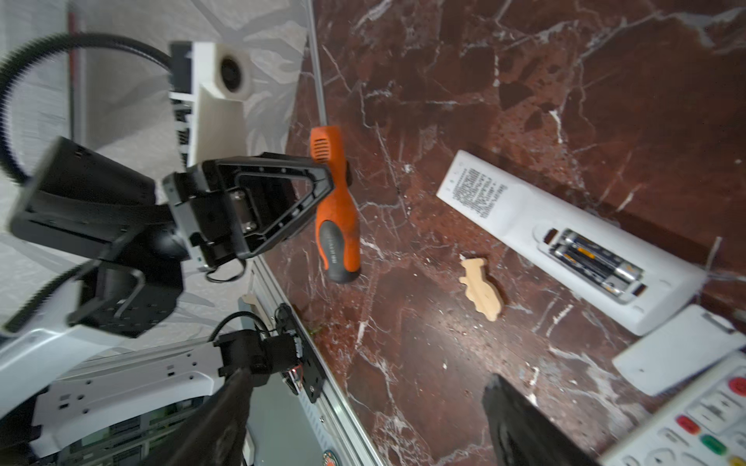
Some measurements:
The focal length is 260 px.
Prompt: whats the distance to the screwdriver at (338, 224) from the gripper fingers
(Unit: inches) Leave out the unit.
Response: 3.9

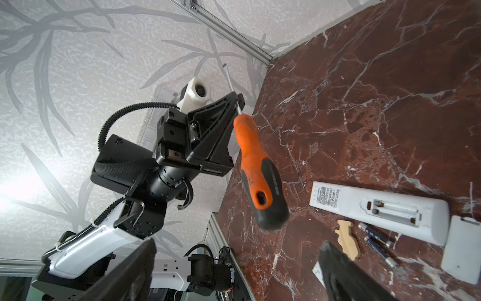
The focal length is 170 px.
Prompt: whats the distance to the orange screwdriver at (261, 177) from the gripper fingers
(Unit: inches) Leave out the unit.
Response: 1.8

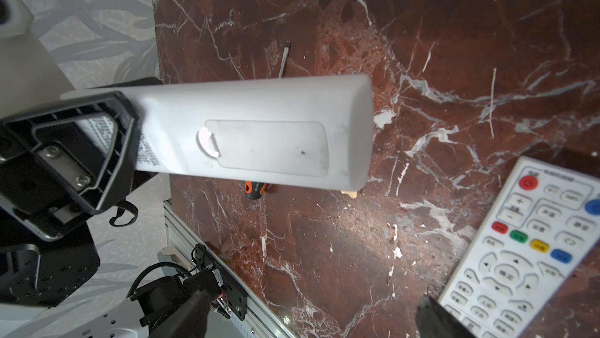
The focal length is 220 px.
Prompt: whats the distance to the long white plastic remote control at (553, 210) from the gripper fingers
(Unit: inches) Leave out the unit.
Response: 6.2

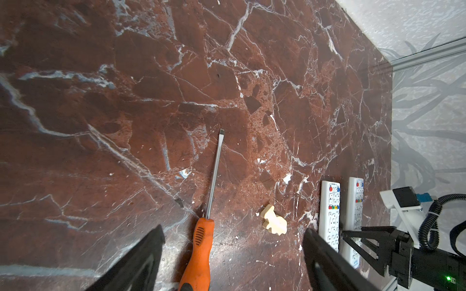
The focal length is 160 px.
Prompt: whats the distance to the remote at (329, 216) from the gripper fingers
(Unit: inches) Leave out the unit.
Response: 11.5

